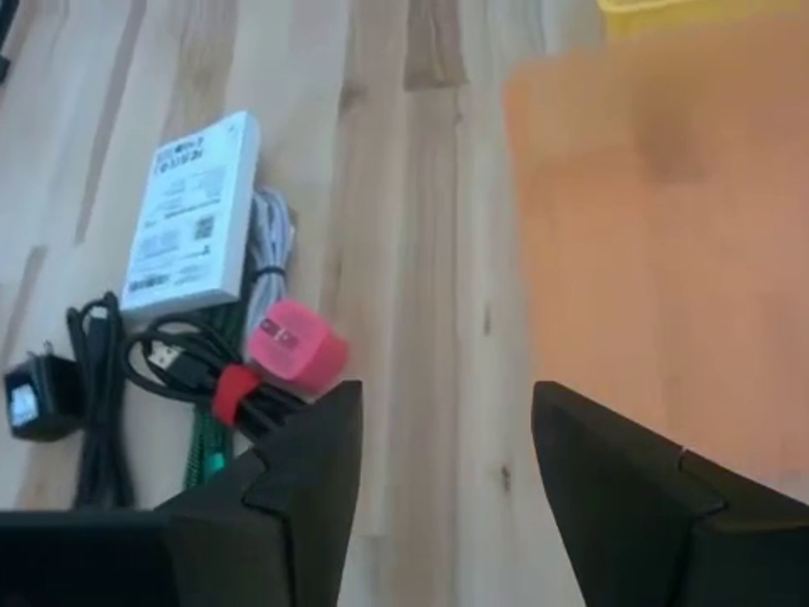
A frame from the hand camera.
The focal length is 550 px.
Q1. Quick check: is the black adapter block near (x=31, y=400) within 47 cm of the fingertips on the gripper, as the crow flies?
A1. Yes

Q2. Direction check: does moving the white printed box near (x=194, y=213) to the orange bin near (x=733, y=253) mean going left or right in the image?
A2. Right

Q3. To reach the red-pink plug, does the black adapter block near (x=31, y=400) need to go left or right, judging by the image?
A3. Right

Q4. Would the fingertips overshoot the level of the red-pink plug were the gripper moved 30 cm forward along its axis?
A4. Yes

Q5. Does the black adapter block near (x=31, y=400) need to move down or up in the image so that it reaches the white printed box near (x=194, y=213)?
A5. Up

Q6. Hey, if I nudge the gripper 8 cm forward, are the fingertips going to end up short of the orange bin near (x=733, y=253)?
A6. Yes

